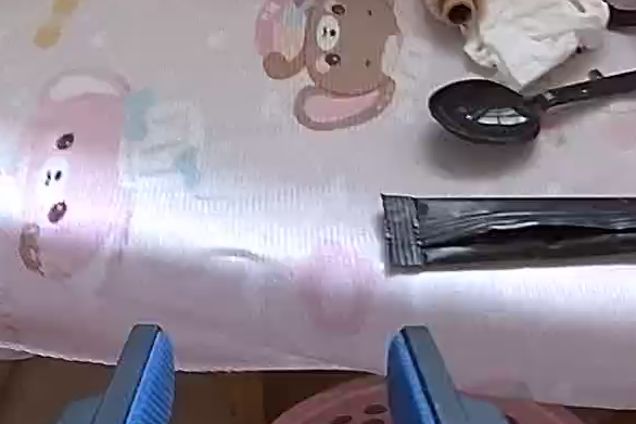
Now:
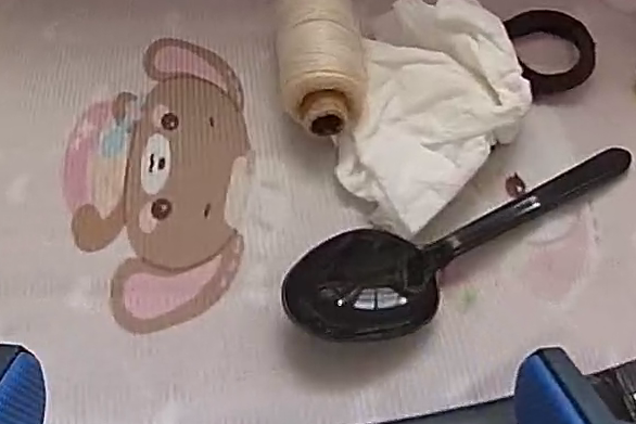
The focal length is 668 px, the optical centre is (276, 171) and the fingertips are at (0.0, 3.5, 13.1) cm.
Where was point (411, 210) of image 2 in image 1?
[521, 71]
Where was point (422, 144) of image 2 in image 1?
[528, 37]
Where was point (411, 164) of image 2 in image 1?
[520, 46]
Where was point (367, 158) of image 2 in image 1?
[488, 39]
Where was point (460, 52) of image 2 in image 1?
out of view
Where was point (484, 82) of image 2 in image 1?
[574, 1]
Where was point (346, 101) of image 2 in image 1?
out of view
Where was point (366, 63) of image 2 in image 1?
out of view
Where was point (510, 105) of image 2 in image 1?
[593, 15]
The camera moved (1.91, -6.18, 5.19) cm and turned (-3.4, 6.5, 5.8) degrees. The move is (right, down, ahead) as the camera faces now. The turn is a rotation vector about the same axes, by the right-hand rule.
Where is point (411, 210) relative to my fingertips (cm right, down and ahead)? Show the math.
Match in image 1: (521, 71)
Lens distortion: noticeable, but triangulation still works here
Without the rotation = (521, 71) rotated by (3.4, -6.5, -5.8) degrees = (428, 14)
Parallax in y = 14 - 210 = -196 px
Pixels from centre = 14 - 171 = -157 px
Depth = (focal length * move down - pixels from centre * move ahead) / parallax = (668 * (-6.18) - (-157) * 5.19) / (-196) = (-4128.24 - (-814.83)) / (-196) = -3313.41 / (-196) = 16.9 cm
Right of the camera = (x - centre x) * depth / focal length = (411 - 276) * 16.9 / 668 = 3.4 cm
Down from the camera = (y - centre y) * depth / focal length = (210 - 171) * 16.9 / 668 = 1.0 cm
Offset = (right, down, depth) - fingertips = (3.4, 1.0, 16.9) - (0.0, 3.5, 13.1) = (3.4, -2.5, 3.8) cm
Between the fingers? no
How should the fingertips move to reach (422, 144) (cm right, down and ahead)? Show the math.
Match in image 1: (528, 37)
Lens distortion: too large to triangulate
Depth by eye ~ 17.2 cm
Right of the camera = (x - centre x) * depth / focal length = (422 - 276) * 17.2 / 668 = 3.8 cm
Down from the camera = (y - centre y) * depth / focal length = (144 - 171) * 17.2 / 668 = -0.7 cm
Offset = (right, down, depth) - fingertips = (3.8, -0.7, 17.2) - (0.0, 3.5, 13.1) = (3.8, -4.2, 4.1) cm
Between the fingers? no
